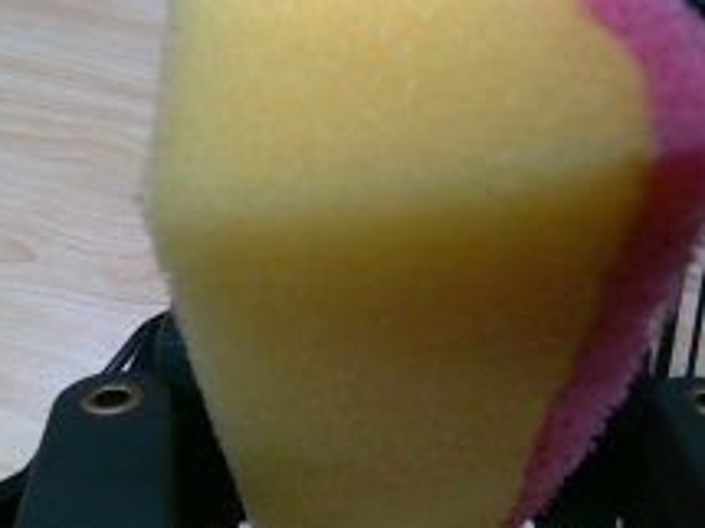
For this image, determine the depth of point (614, 500). Report lengths in millimeters. Answer in a sentence.

That's 80mm.

What depth would a depth sensor at the camera report for point (73, 109), in millimeters? Tell me briefly.

310mm.

What depth would a depth sensor at the camera report for point (116, 1), in millimeters? Answer in a sentence.

I'd estimate 369mm.

Estimate the extra distance from the camera to point (21, 14) compared with point (250, 414). Report lengths in millimeters. Tell me briefly.

309mm behind.

Determine whether point (614, 493) is positioned at a distance of less than 30mm from the camera.

no

please estimate depth for point (145, 500)
Report lengths in millimeters. Answer in a sentence.

I'd estimate 58mm.

